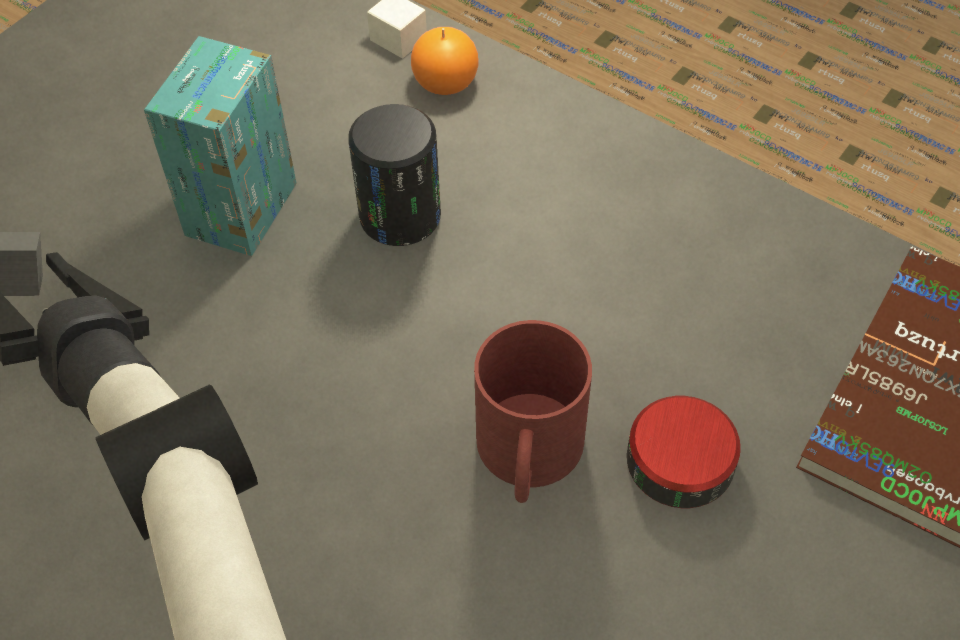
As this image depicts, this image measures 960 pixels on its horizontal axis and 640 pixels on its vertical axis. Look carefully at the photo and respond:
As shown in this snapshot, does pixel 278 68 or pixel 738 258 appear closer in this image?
pixel 738 258

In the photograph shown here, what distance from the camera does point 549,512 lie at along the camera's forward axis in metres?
0.961

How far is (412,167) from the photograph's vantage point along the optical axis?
103.2cm

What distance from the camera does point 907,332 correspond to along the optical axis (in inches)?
40.52

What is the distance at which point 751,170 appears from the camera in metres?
1.161

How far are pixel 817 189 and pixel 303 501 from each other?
1.482 m

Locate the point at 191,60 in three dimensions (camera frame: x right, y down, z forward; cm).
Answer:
(-23.7, -21.3, 102.5)

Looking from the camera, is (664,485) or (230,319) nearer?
(664,485)

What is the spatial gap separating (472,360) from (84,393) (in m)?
0.426

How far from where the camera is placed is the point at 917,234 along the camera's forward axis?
2.141 meters

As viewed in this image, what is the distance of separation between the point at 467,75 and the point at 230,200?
0.908 feet

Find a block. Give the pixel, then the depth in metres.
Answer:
[396, 25], 1.225 metres

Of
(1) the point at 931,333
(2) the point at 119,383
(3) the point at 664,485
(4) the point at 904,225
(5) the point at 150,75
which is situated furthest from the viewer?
(4) the point at 904,225

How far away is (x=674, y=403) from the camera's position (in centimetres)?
97.5

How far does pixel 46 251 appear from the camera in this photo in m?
1.116

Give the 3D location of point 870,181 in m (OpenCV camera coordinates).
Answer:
(0.692, -0.246, 2.212)

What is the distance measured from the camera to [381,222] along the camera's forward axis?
108.6 centimetres

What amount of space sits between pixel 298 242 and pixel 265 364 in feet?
0.432
